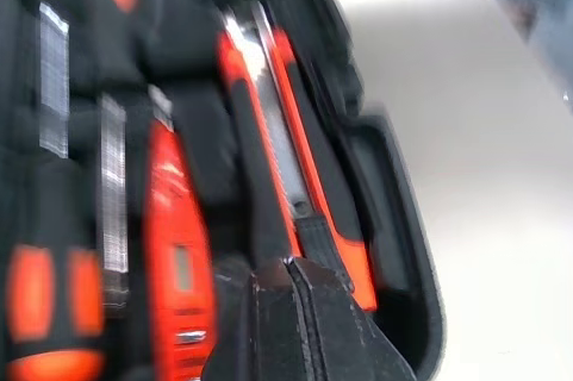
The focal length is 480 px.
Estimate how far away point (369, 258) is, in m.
0.15
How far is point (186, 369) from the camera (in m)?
0.13
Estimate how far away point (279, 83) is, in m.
0.18
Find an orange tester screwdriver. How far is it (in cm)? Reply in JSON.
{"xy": [180, 273], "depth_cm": 14.5}
